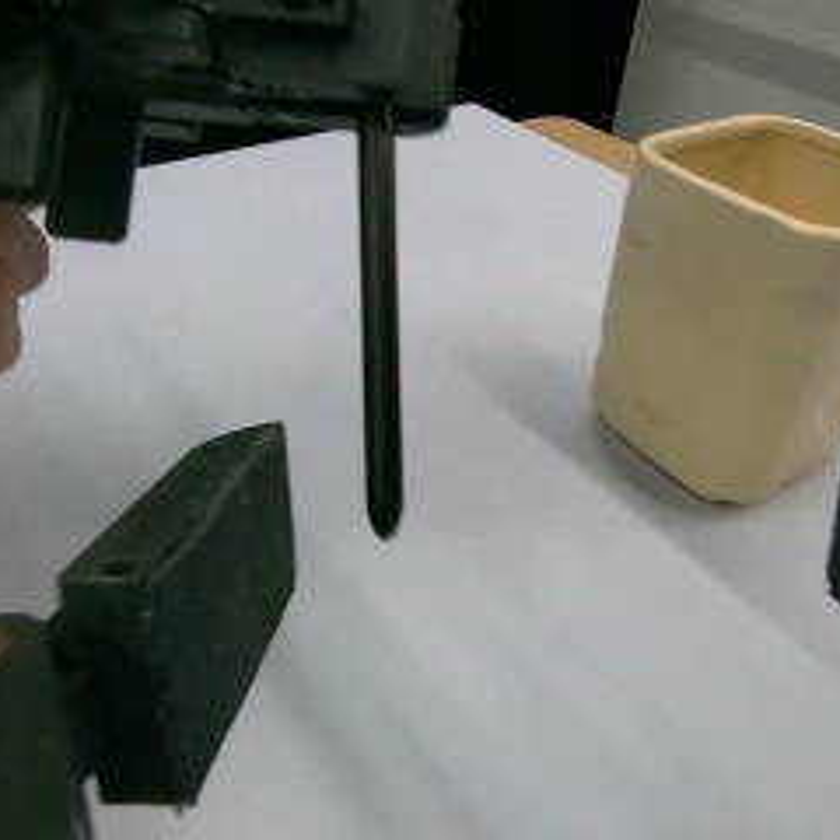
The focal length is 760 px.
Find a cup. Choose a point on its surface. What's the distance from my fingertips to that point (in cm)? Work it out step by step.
Where the fingertips would meet: at (559, 464), depth ~ 11.2 cm
Cup: at (785, 222), depth ~ 20.4 cm
Ahead = object depth - fingertip depth = 20.4 - 11.2 = 9.2 cm
Right of the fingertips ~ 6.8 cm
Down from the fingertips ~ -6.0 cm
Straight-line distance = sqrt(ahead**2 + right**2 + down**2) = sqrt(9.2**2 + 6.8**2 + (-6.0)**2) = 12.9 cm
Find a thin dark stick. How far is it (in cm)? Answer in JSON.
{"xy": [379, 155], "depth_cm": 14.9}
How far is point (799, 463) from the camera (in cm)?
26.9
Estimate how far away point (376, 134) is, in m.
0.149
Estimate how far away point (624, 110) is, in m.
1.703
